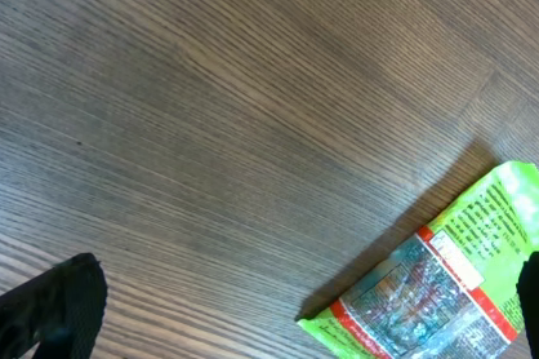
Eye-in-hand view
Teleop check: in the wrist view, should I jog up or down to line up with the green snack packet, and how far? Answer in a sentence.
Go 153 mm down.
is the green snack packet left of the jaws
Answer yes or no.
no
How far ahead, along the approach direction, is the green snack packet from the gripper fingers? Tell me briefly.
Estimated 123 mm.
